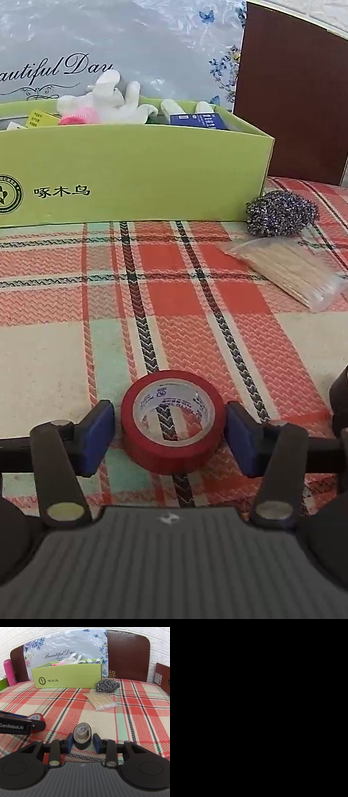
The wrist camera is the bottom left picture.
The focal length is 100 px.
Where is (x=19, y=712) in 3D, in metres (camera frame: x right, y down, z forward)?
(-0.195, 0.002, 0.243)

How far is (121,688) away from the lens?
0.33 metres

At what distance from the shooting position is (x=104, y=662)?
1.337 feet

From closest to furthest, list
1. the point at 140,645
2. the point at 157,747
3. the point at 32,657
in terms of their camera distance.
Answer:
the point at 157,747
the point at 140,645
the point at 32,657

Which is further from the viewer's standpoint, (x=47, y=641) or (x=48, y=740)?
(x=47, y=641)

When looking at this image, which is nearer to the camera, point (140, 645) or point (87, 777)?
point (87, 777)

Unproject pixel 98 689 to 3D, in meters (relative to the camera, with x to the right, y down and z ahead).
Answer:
(0.042, -0.071, 0.297)

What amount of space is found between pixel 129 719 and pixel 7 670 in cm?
72.0

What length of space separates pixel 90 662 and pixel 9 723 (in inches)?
15.60

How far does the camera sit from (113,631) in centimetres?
31.3

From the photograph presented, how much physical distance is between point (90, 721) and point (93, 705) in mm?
57

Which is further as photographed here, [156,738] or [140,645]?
[140,645]

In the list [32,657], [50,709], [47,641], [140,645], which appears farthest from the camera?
[32,657]

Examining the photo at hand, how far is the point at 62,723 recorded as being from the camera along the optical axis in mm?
202

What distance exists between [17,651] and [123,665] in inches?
25.93

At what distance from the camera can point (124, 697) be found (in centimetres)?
28.1

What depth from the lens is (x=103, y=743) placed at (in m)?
0.10

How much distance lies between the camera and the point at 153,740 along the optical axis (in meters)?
0.15

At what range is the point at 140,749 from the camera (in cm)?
7.3

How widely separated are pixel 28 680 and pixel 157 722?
0.70 metres

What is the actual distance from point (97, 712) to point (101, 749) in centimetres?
14.1

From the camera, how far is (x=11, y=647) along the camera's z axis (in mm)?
424

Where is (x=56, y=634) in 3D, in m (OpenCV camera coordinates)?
(-0.140, -0.394, 0.358)
